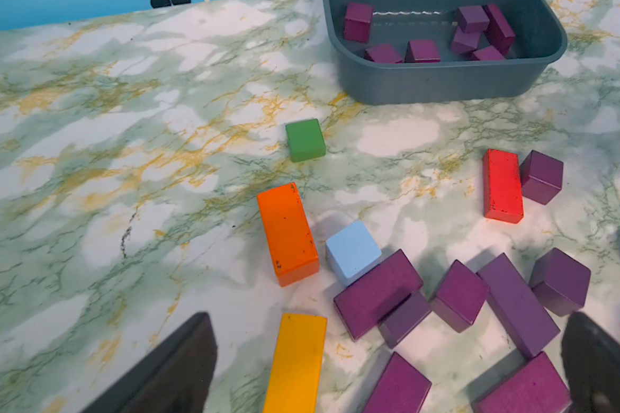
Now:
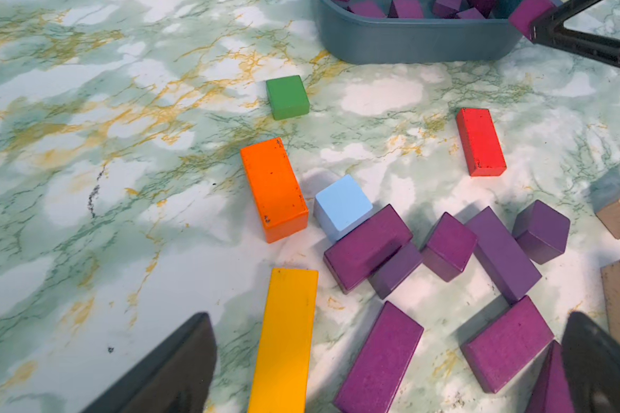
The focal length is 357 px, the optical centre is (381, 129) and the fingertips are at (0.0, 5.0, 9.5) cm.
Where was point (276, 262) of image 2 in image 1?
[288, 306]
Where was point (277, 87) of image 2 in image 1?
[294, 130]
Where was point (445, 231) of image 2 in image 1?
[456, 280]
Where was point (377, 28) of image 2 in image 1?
[390, 72]
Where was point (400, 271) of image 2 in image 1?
[409, 321]
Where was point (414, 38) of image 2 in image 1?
[429, 79]
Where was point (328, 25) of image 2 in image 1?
[344, 69]
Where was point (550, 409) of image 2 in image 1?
out of view
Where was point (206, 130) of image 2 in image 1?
[229, 173]
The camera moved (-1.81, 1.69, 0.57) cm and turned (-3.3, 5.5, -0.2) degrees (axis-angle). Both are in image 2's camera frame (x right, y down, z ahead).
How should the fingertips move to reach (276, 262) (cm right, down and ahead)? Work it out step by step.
Match in image 1: (288, 306)
Lens distortion: small, but non-square pixels can throw off triangulation
Estimated depth ~ 24.2 cm
Right of the camera ~ -7.1 cm
Down from the camera ~ 8.5 cm
Offset = (right, down, depth) - fingertips = (-7.1, 8.5, 24.2) - (0.0, 5.0, 9.5) = (-7.1, 3.5, 14.7) cm
If I closed now, would that point be between the fingertips? no
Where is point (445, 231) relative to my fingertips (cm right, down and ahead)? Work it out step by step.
Match in image 1: (456, 280)
Lens distortion: small
With the camera's turn undone = (456, 280) rotated by (3.3, -5.5, 0.2) degrees = (419, 254)
Parallax in x = 419 - 445 = -26 px
Pixels from centre = 419 - 381 = 38 px
Depth = (focal length * move right - pixels from centre * move ahead) / parallax = (357 * (-1.81) - 38 * 0.57) / (-26) = (-646.17 - 21.66) / (-26) = -667.83 / (-26) = 25.7 cm
Right of the camera ~ 4.7 cm
Down from the camera ~ 6.9 cm
Offset = (right, down, depth) - fingertips = (4.7, 6.9, 25.7) - (0.0, 5.0, 9.5) = (4.7, 1.9, 16.2) cm
If I closed now, would that point be between the fingertips? no
